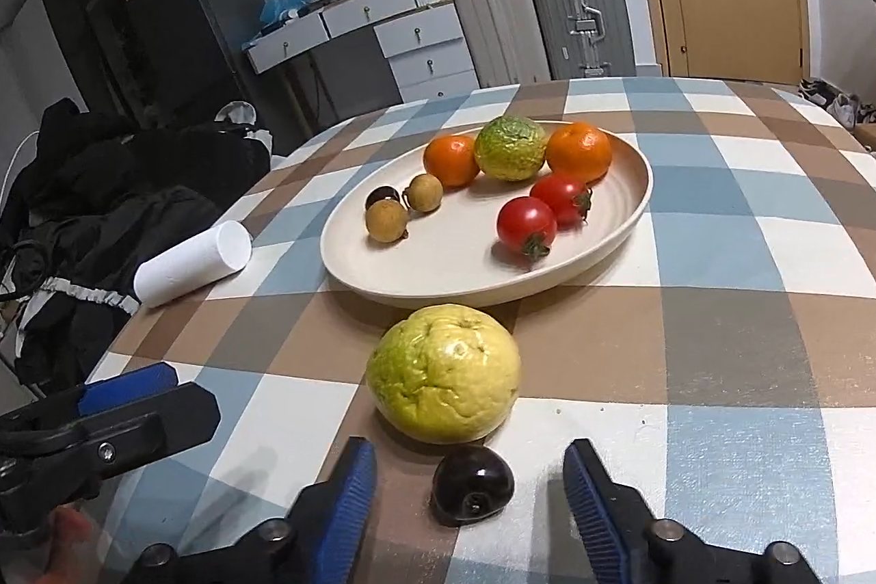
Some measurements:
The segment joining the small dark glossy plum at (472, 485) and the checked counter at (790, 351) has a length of 14.6 centimetres.
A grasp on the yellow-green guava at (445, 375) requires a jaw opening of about 5.1 centimetres.
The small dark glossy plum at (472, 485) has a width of 2.7 centimetres.
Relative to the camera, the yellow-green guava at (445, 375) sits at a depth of 13.2 centimetres.
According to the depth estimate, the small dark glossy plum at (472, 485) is 12.7 centimetres from the camera.
